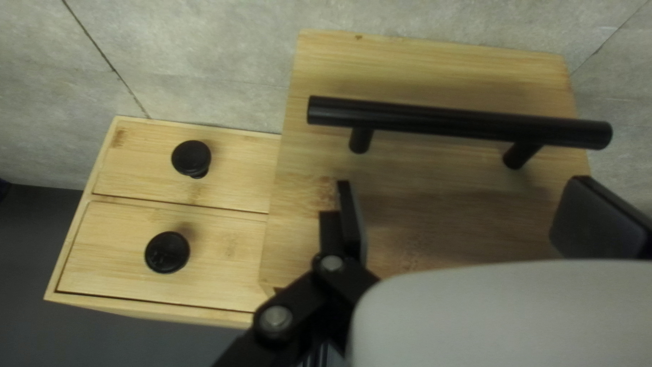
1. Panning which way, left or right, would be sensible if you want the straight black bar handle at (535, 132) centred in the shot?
Right
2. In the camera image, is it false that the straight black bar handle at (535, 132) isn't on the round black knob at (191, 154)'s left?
No
